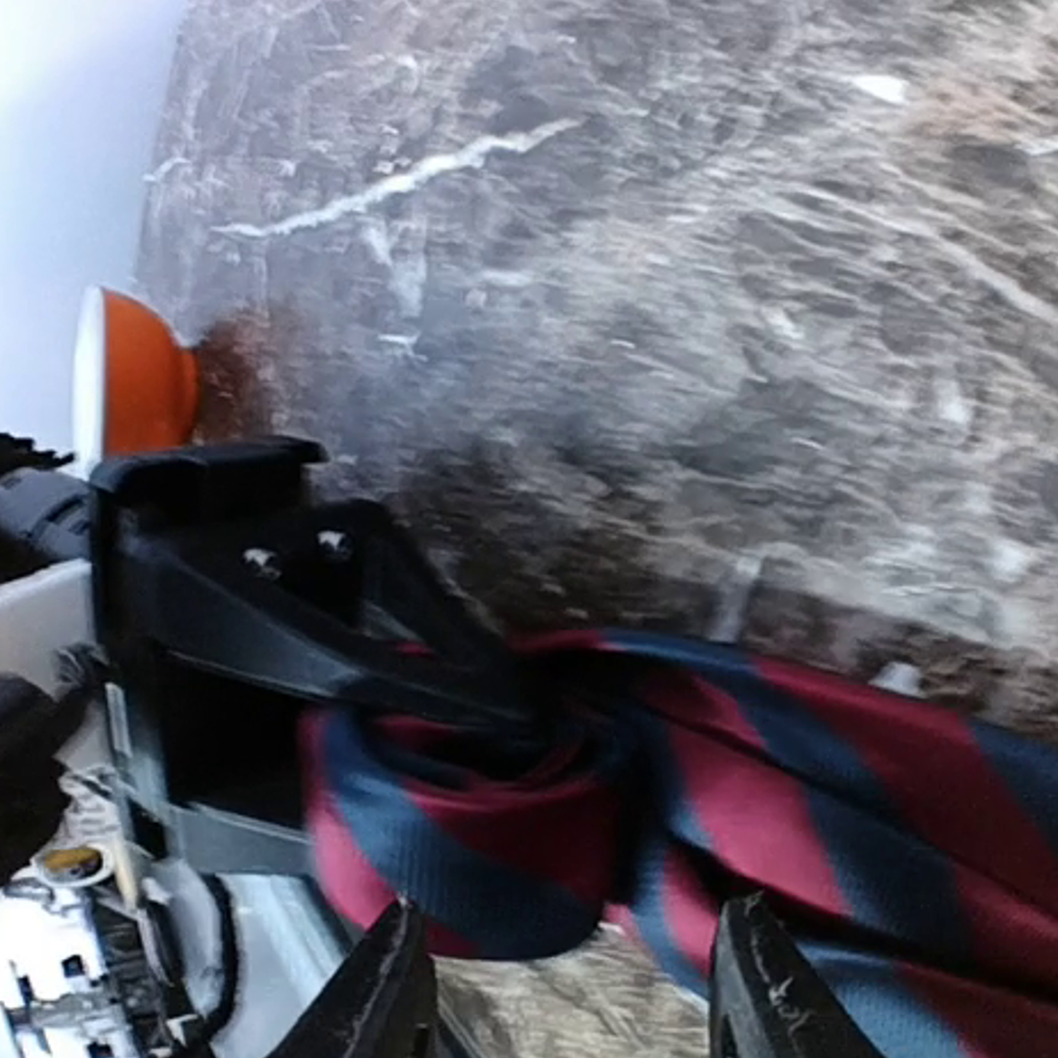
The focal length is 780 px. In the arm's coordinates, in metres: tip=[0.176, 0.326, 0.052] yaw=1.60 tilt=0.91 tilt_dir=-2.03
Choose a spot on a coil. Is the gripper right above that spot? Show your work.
Coil: pixel (479, 800)
Spot straight below the gripper: (737, 854)
Error right in the picture ≈ -0.025 m
Error up in the picture ≈ 0.011 m
Picture right, in the arm's axes = (cos(yaw), sin(yaw)) = (cos(1.60), sin(1.60)) = (-0.029, 1.000)
Picture up, in the arm's axes = (-sin(yaw), cos(yaw)) = (-1.000, -0.029)
Move = error right × picture right + error up × picture up = -0.025 × (-0.029, 1.000) + 0.011 × (-1.000, -0.029) = (-0.010, -0.025) m
Target = tip + move = (0.176, 0.326) + (-0.010, -0.025) = (0.166, 0.301) m
Length of the move = √((-0.010)² + (-0.025)²) = 0.027 m
Lined up (within 0.02 m)? 0.027 ≥ 0.02, so no
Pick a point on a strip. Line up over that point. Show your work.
Strip: pixel (958, 839)
Spot straight below the gripper: (737, 854)
Error right in the picture ≈ 0.035 m
Error up in the picture ≈ 0.013 m
Picture right, in the arm's axes = (cos(yaw), sin(yaw)) = (cos(1.60), sin(1.60)) = (-0.029, 1.000)
Picture up, in the arm's axes = (-sin(yaw), cos(yaw)) = (-1.000, -0.029)
Move = error right × picture right + error up × picture up = 0.035 × (-0.029, 1.000) + 0.013 × (-1.000, -0.029) = (-0.014, 0.035) m
Target = tip + move = (0.176, 0.326) + (-0.014, 0.035) = (0.162, 0.361) m
Length of the move = √((-0.014)² + 0.035²) = 0.038 m
Lined up to begin with (within 0.02 m)? 0.038 ≥ 0.02, so no
